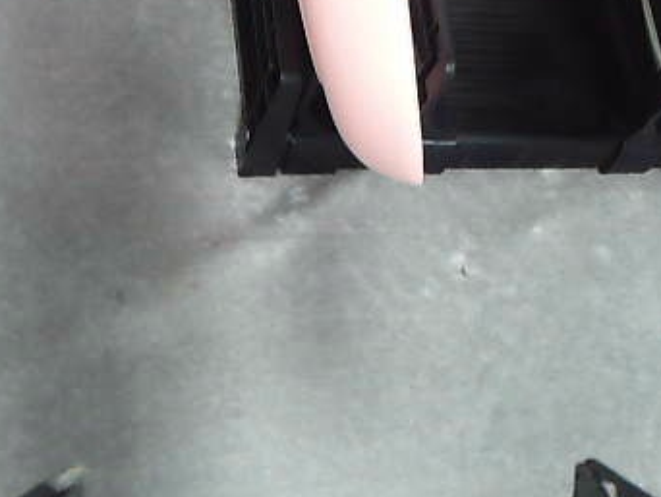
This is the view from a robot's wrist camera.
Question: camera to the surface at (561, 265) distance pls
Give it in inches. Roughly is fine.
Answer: It's 15 inches away.

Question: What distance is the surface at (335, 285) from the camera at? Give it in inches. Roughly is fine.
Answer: 14 inches from the camera.

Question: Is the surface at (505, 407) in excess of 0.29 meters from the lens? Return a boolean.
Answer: true

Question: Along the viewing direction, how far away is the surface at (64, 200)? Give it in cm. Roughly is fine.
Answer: About 34 centimeters.

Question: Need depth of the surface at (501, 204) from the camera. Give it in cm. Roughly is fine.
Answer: Close to 39 centimeters.

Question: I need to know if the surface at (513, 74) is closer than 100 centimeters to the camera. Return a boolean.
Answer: true

